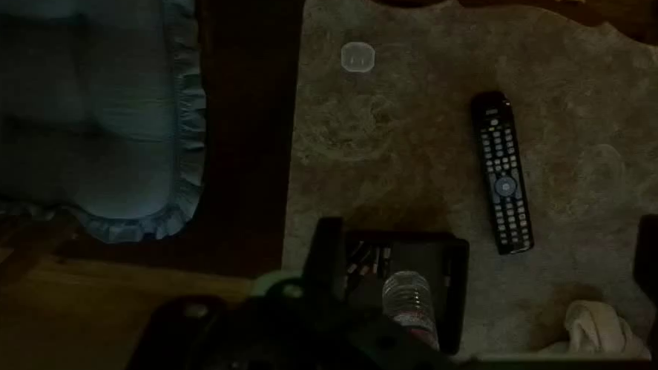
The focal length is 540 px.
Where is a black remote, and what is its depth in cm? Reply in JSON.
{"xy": [492, 114], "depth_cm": 64.6}
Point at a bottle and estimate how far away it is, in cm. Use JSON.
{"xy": [406, 305], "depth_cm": 65.5}
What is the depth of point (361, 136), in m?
0.682
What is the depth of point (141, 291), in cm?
125.2
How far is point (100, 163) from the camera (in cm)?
78.9
